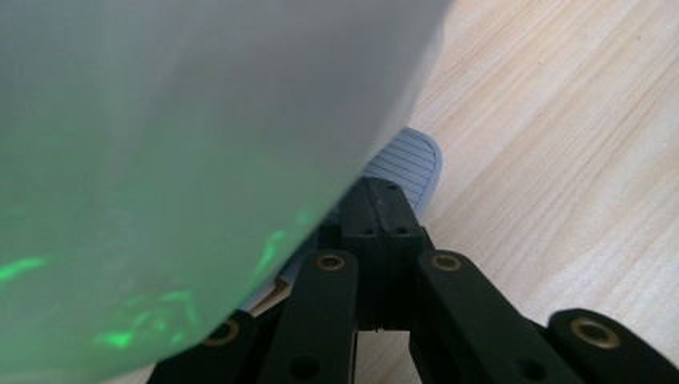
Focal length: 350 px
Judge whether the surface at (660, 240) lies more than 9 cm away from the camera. yep
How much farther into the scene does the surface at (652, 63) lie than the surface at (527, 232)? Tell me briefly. The surface at (652, 63) sits deeper in the scene than the surface at (527, 232), by 3.3 cm.
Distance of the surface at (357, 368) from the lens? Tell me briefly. The z-distance from the camera to the surface at (357, 368) is 10.9 cm.
